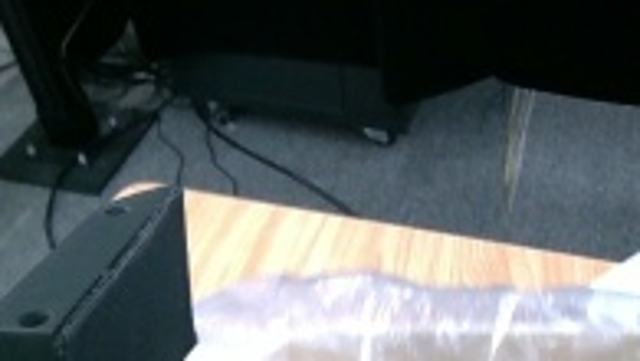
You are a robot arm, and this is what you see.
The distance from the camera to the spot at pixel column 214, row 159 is 1.68m.
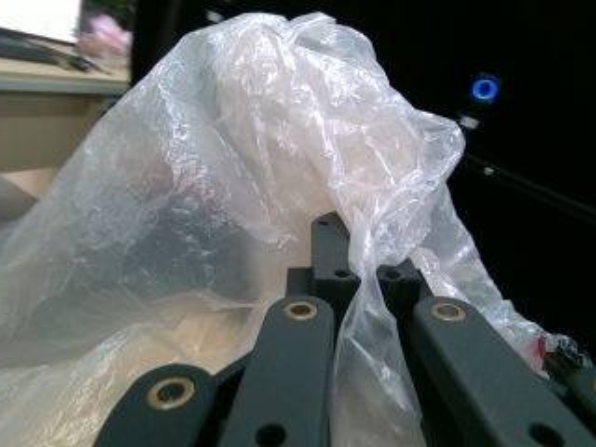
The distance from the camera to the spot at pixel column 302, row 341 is 0.07m.
